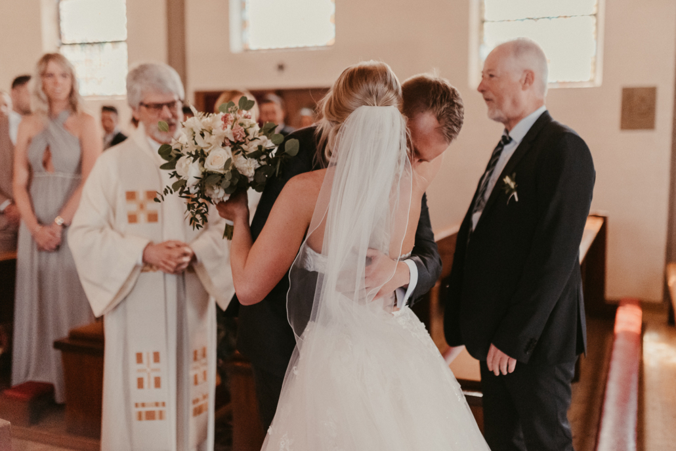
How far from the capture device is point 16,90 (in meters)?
3.43

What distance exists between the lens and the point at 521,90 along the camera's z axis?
2150 mm

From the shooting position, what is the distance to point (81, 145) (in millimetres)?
3498

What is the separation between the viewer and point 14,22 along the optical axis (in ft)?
13.7

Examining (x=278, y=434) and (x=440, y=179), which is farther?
(x=440, y=179)

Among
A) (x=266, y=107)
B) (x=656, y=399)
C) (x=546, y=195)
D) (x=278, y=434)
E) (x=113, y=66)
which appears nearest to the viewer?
(x=278, y=434)

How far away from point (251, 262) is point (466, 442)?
0.77 meters

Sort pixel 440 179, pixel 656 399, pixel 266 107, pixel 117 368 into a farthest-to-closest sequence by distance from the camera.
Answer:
1. pixel 440 179
2. pixel 266 107
3. pixel 656 399
4. pixel 117 368

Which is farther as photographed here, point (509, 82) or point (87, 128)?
point (87, 128)

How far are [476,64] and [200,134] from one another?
600 centimetres

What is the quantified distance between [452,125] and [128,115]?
7355 millimetres

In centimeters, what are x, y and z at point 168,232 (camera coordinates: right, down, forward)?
(-77, 3, 256)

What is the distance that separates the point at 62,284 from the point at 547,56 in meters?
5.97

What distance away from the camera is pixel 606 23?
21.1 feet

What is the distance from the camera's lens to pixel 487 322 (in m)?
2.13

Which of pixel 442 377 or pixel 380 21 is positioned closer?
pixel 442 377

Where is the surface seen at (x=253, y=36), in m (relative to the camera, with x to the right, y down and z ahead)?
(-1.19, -2.67, 8.02)

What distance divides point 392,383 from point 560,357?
2.67ft

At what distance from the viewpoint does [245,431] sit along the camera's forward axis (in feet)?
9.14

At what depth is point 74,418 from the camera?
3.02 m

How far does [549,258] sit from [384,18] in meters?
5.91

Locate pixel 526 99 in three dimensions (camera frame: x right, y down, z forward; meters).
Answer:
(0.71, -0.48, 2.16)

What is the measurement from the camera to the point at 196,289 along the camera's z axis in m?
2.64
